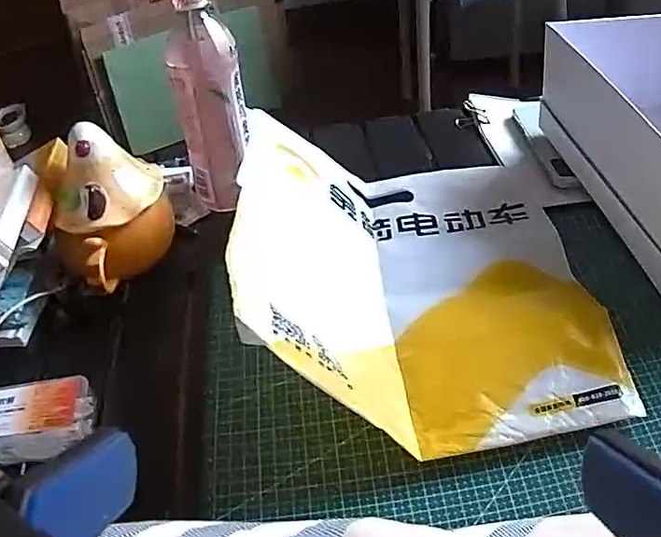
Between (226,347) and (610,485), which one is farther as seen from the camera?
(226,347)

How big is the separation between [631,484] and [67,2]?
6.172 ft

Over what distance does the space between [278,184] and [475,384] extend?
20.6cm

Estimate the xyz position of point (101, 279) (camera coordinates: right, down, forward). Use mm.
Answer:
(-181, 8, 528)

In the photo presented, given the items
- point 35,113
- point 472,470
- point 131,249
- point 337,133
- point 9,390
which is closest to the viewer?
point 472,470

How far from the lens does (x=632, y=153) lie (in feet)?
1.607

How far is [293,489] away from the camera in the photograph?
404 mm

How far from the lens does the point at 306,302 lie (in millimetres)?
422

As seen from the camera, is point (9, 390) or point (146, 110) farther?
point (146, 110)

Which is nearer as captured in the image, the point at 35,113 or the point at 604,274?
the point at 604,274

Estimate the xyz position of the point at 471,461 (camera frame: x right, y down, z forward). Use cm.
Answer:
(8.5, 11.7, 40.5)

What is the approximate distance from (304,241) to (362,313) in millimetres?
64

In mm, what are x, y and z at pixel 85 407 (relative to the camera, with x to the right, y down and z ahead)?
(-172, 97, 458)

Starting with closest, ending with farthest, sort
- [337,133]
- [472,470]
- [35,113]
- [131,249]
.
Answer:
1. [472,470]
2. [131,249]
3. [337,133]
4. [35,113]

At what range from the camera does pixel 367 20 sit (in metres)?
2.318

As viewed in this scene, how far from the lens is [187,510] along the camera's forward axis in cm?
40.1

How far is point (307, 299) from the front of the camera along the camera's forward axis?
1.405 feet

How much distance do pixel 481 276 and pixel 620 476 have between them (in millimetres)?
427

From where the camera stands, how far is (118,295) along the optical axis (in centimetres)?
57.4

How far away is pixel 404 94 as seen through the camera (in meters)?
1.858

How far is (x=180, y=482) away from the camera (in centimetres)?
41.9

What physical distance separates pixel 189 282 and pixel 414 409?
0.240m

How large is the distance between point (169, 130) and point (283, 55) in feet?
1.281
